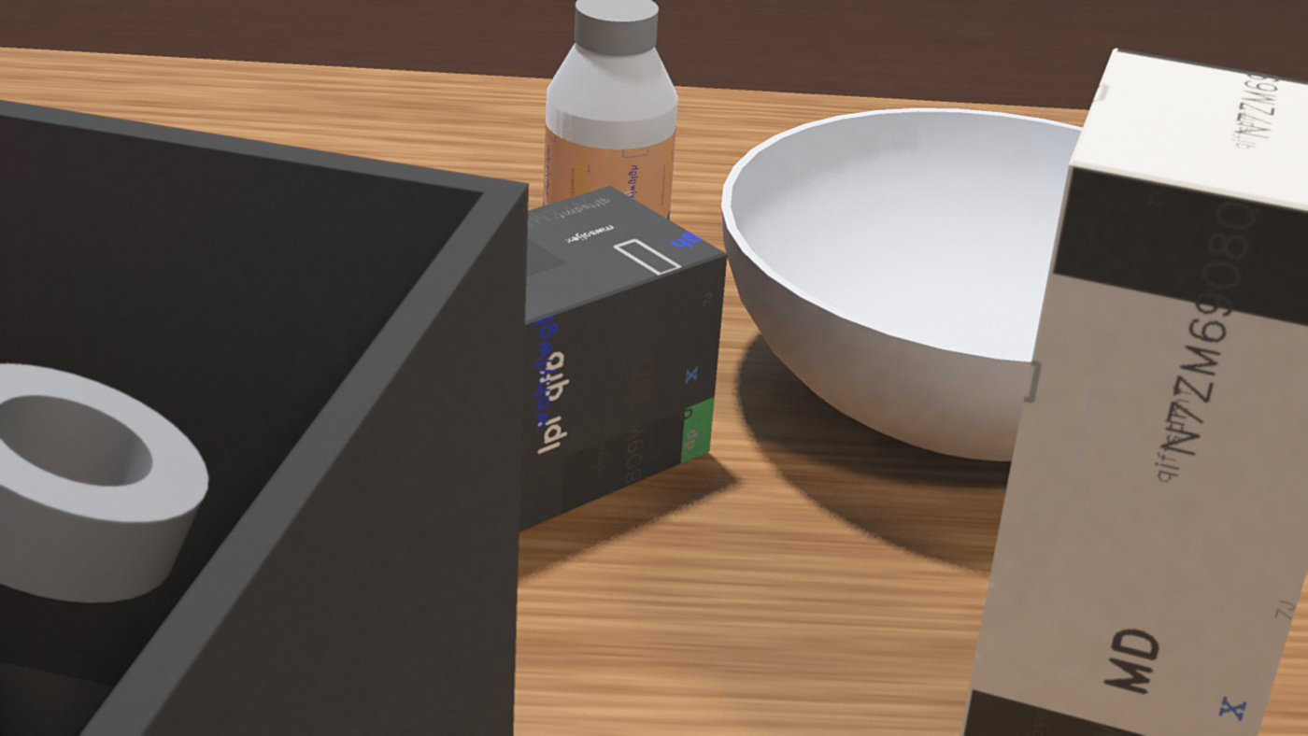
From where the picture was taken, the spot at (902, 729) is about five hundred eighteen millimetres away.
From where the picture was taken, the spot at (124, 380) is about four hundred fifty-five millimetres away.
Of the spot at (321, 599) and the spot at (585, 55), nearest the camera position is the spot at (321, 599).
